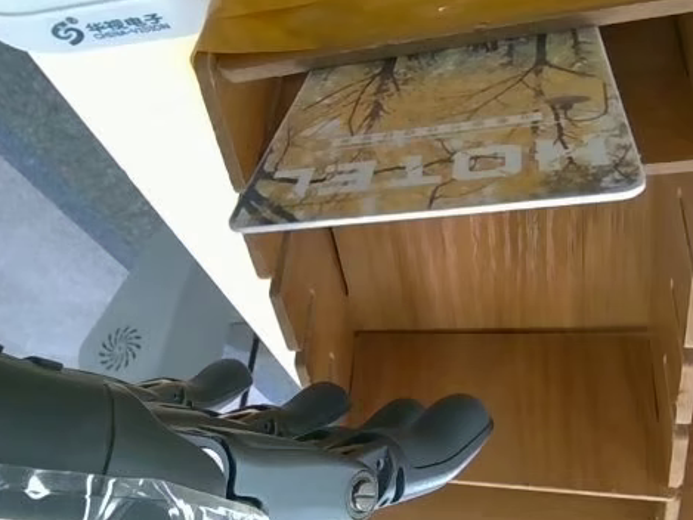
> How far is the spot at 291,247 located from the hotel key card near 445,133? (Unit: cm) Leave out the unit.
8.5
> distance the spot at 64,262 and the spot at 300,325
(Unit: cm) Leave out the unit.
207.5
> Please estimate how far the spot at 373,161 lies from the spot at 55,305. (Unit: cm) Leave out the unit.
254.1
> From this vantage point, how far off is the hotel key card near 445,133? (Unit: cm) Leave out the unit.
9.4
> The spot at 291,247 vs the spot at 373,161: is the first one farther from the camera?
yes
> Who's farther from the camera here, the spot at 64,262 or the spot at 381,135?
spot at 64,262
